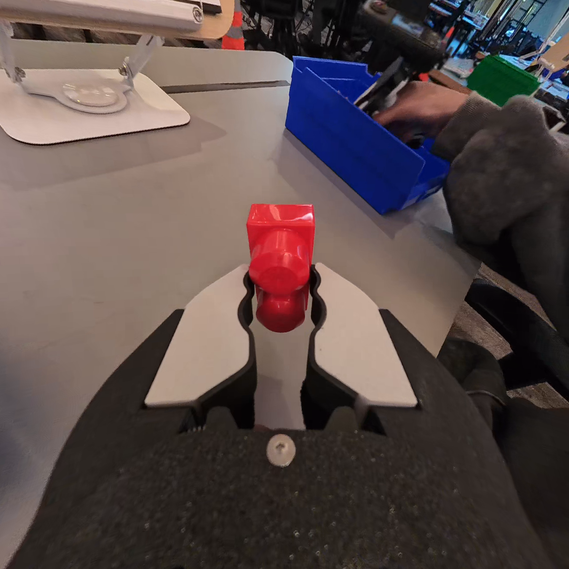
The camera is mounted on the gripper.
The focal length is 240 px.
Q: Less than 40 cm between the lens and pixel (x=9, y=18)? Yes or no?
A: yes
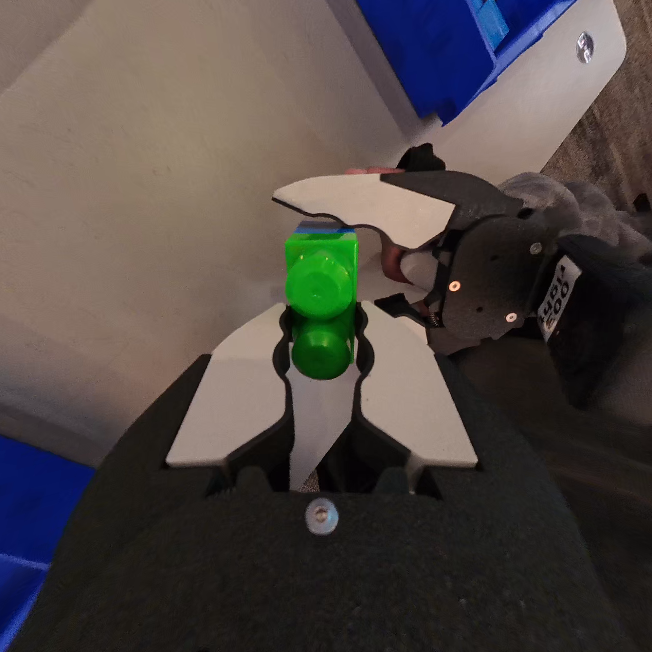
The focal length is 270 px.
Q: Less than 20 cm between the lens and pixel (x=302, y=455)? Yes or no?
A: no
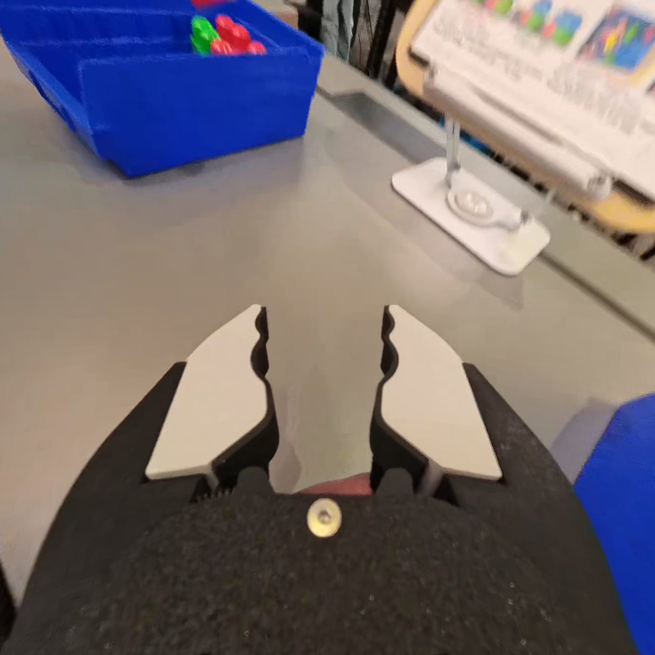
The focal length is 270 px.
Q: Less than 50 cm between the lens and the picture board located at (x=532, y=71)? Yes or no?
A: yes
